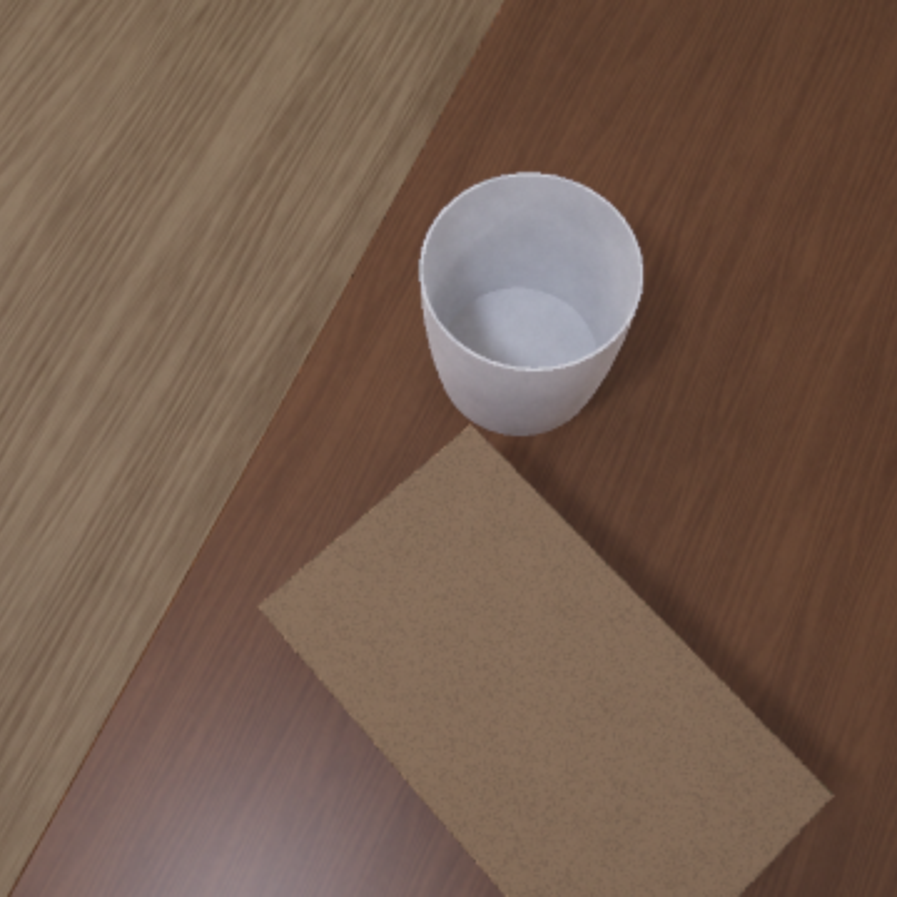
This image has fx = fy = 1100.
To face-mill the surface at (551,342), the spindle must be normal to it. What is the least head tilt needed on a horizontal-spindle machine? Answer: ~90 degrees
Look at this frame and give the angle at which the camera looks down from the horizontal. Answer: ~70 degrees
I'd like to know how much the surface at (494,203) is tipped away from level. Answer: ~89 degrees
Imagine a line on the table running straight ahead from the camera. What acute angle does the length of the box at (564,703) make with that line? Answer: ~41 degrees
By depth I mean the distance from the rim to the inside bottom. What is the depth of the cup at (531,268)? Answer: ~3.5 in
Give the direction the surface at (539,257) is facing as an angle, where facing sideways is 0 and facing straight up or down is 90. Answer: ~6 degrees
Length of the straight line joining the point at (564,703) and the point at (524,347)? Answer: ~7.6 in
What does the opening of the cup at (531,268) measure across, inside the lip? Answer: ~3.5 in
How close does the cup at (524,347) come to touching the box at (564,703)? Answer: ~0.8 in
